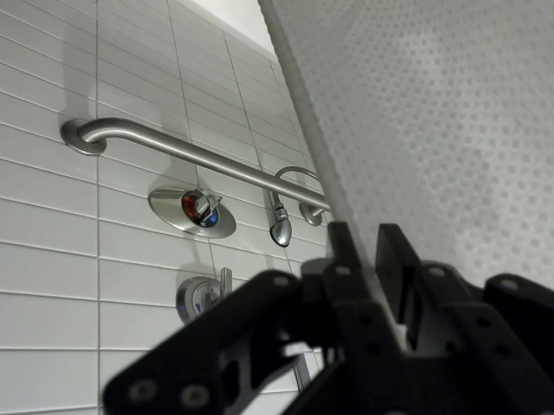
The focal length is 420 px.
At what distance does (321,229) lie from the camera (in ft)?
3.98

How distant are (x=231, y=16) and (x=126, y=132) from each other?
918 millimetres

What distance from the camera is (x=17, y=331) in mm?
546

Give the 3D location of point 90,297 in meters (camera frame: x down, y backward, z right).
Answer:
(0.134, -0.635, -0.274)

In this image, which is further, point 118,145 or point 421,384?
point 118,145

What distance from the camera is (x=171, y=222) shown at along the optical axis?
817 millimetres

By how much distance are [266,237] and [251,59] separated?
82.1 cm

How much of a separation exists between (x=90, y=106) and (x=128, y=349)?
49.7 cm

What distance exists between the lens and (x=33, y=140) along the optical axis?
724 millimetres

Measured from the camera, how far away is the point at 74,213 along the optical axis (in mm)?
697

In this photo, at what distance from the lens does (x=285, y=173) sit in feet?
3.97

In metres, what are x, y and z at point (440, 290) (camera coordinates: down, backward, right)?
(0.023, -0.116, 0.045)

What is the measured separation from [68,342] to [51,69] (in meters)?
0.55

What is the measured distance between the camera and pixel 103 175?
0.78 m

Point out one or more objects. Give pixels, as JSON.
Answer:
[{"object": "curtain", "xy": [485, 127]}]

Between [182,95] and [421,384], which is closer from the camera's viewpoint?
[421,384]

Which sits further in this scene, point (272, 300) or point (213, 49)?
point (213, 49)

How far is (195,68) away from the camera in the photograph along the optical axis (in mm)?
1234
